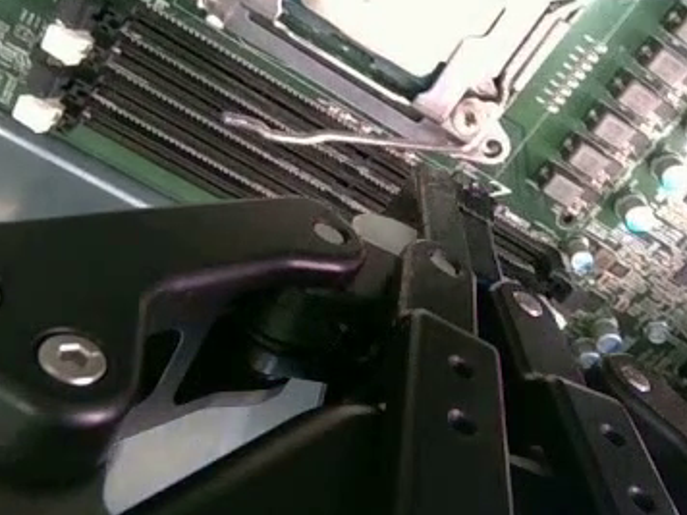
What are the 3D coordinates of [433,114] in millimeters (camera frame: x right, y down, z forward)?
(23, -37, 196)

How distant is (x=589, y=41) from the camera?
0.628 ft

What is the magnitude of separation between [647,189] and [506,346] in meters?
0.121

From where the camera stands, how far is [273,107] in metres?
0.204

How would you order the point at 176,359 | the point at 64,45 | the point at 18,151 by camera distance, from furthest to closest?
1. the point at 18,151
2. the point at 64,45
3. the point at 176,359

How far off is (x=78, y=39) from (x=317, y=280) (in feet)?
0.363

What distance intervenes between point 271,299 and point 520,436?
3.8cm

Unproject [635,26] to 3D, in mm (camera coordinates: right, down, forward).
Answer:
(74, -59, 189)

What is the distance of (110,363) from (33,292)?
1.2 cm

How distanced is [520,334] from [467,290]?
0.010 meters

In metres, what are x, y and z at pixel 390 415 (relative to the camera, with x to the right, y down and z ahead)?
(0.005, 0.017, 0.084)

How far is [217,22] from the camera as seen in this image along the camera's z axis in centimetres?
19.0

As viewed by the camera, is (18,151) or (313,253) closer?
(313,253)

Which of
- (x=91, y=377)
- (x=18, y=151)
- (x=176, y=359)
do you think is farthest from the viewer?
(x=18, y=151)

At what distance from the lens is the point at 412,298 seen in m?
0.108

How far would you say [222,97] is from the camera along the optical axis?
20.3 centimetres

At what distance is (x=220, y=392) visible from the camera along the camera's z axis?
105 mm

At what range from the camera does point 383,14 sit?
183mm

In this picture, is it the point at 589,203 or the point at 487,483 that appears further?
the point at 589,203

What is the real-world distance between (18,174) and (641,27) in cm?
16.5

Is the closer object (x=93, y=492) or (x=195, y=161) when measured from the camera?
(x=93, y=492)

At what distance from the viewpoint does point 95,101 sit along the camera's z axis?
0.667ft

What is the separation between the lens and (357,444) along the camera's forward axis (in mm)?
84
